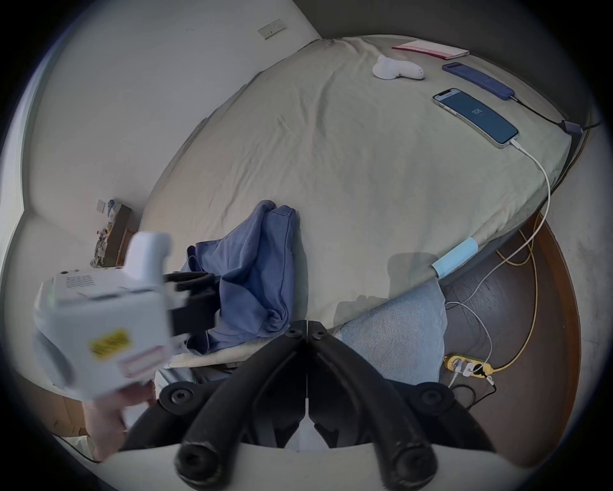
- nearer of the spot at [374, 331] and the spot at [223, 186]: spot at [374, 331]
- the spot at [346, 208] depth from viewpoint (m): 0.206
- 3D dist the spot at [374, 331] to the spot at [223, 186] (m): 0.409
- larger camera distance the spot at [331, 101] or the spot at [346, 325]: spot at [331, 101]
- depth at the spot at [298, 217] (m): 0.237
